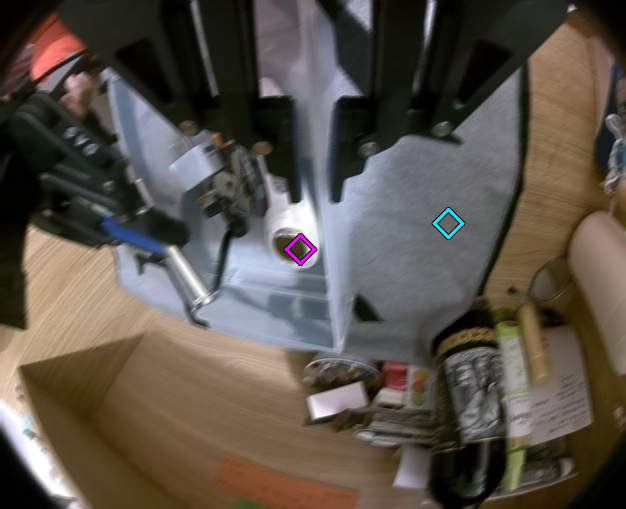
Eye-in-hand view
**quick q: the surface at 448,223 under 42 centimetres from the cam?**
yes

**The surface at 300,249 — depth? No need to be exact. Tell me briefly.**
The camera is 19 centimetres from the surface at 300,249.

